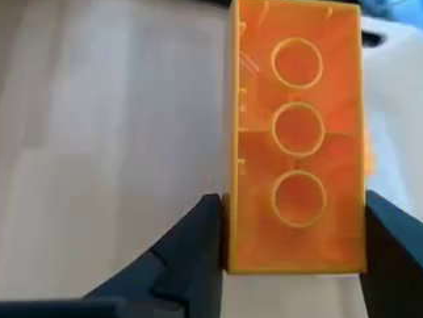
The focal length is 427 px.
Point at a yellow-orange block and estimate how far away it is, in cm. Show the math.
Location: (297, 138)
Edge pixels: (232, 133), (366, 136)
Apparent size = √((366 − 232)² + (136 − 133)²) = 134 px
Actual size ≈ 3.1 cm
Depth = focal length × actual size / apparent size = 427 × 3.1 / 134 = 9.9 cm
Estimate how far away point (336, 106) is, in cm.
9.8
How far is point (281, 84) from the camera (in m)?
0.098
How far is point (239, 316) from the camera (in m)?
0.275
